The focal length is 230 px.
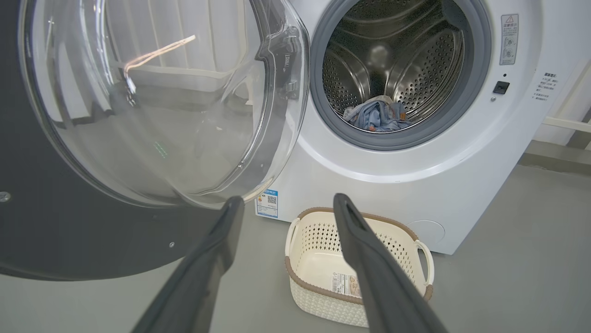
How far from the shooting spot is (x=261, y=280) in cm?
51.9

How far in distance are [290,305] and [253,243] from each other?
0.19m

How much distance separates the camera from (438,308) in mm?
479

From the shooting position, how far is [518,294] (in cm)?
50.9

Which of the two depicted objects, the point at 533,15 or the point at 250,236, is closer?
the point at 533,15

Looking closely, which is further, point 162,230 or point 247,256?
point 247,256

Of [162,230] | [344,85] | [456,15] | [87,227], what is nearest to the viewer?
[87,227]

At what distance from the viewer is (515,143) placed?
1.338 ft

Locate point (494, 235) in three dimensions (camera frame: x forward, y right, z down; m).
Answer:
(0.670, 0.617, 0.223)

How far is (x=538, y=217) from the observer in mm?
753

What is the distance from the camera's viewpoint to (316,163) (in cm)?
52.9

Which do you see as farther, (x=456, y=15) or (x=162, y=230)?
(x=456, y=15)

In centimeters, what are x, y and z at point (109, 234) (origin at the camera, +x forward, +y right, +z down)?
(19.8, -16.8, 6.5)

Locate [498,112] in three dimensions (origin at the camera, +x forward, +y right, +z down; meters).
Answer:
(0.402, 0.379, -0.094)

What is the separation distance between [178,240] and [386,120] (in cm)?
52.6

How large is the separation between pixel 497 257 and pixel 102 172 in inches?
34.29

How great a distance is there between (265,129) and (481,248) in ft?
2.33

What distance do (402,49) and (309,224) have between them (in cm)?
58.0

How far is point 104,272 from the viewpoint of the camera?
0.20 meters

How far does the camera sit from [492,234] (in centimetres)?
67.3

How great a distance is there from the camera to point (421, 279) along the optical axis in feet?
1.41

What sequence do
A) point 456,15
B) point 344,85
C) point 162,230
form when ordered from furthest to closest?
point 344,85 → point 456,15 → point 162,230

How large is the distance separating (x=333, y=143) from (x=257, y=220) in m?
0.34
